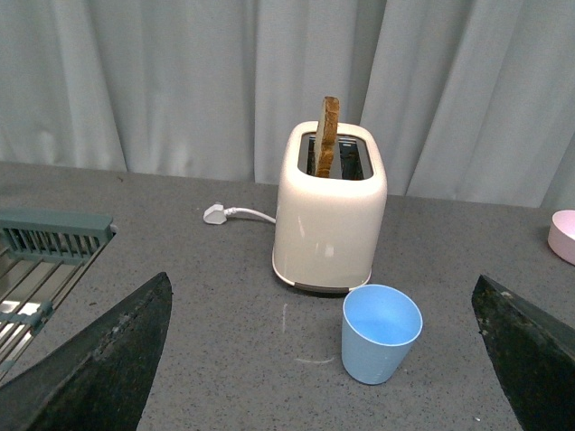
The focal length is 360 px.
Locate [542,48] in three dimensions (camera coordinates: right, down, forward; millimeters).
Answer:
(399, -261, 564)

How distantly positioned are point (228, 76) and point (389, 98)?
0.928 feet

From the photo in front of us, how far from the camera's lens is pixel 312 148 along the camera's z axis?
507mm

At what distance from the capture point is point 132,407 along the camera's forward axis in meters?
0.08

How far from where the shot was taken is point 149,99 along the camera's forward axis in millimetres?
683

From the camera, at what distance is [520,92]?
0.60 meters

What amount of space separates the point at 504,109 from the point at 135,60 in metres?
0.65

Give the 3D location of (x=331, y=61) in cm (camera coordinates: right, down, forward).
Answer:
(7.3, -25.7, 60.6)

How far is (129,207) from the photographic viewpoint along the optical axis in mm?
644

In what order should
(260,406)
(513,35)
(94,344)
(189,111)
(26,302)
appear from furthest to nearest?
(189,111) → (513,35) → (26,302) → (260,406) → (94,344)

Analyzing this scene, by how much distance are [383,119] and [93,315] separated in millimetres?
544

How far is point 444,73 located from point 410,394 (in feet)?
1.64

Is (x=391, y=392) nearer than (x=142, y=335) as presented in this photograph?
No

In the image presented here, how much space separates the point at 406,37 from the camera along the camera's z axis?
1.870ft

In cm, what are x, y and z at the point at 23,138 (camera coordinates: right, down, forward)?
(-54.9, -15.9, 74.2)

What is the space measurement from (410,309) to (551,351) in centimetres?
31.7

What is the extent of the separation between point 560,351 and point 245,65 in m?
0.65

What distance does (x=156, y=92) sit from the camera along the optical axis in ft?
2.21

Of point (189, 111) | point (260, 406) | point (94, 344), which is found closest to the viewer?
point (94, 344)

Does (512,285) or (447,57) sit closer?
(512,285)

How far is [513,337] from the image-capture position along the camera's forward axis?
0.08m

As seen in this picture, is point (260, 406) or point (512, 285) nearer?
point (260, 406)

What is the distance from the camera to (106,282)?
1.597 feet
